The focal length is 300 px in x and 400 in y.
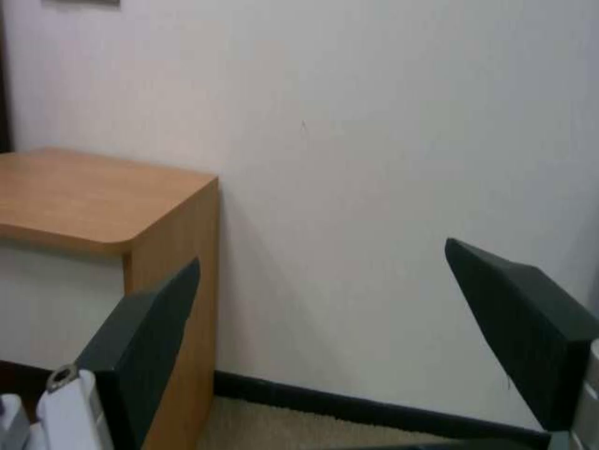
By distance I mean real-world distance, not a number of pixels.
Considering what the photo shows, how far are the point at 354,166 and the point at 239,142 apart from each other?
24.6cm

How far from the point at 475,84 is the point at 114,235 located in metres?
0.65

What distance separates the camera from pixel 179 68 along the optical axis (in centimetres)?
61.6

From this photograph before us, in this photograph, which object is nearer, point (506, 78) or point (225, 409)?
point (506, 78)

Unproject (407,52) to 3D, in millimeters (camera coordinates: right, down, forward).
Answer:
(210, -251, 580)

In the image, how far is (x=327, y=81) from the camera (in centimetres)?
60.3

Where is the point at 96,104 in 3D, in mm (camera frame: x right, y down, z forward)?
(-438, -196, 643)

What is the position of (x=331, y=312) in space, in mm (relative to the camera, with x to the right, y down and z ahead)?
(77, 156, 727)

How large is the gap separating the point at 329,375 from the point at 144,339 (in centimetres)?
74.3

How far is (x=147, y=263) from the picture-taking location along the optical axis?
38.8 centimetres

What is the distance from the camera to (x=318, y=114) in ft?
2.03

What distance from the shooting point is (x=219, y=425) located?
2.350 feet

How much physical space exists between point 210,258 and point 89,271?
28.7 centimetres

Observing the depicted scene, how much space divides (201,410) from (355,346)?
37.8 centimetres

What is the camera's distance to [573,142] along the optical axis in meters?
0.60

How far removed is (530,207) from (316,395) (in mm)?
592

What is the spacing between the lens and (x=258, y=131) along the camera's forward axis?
0.64m

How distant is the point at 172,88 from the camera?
2.055 feet

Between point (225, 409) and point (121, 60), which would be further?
point (225, 409)

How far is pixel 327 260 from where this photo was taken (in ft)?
2.28
